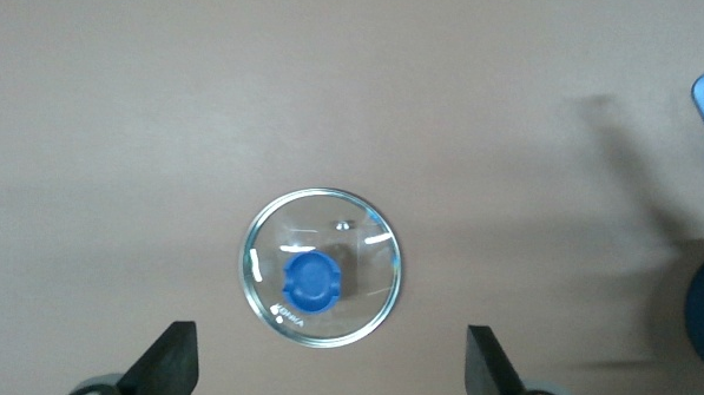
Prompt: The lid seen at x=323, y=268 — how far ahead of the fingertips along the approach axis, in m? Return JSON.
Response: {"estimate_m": 0.27}

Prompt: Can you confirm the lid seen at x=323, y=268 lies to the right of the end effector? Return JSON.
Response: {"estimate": false}

